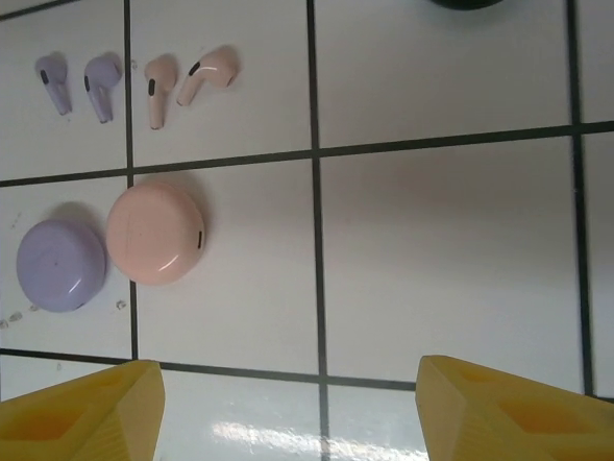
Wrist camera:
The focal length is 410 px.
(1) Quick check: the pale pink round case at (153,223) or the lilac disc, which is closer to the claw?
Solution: the pale pink round case
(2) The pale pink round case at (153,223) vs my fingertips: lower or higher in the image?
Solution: higher
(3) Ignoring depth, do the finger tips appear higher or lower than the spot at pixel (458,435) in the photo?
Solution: higher
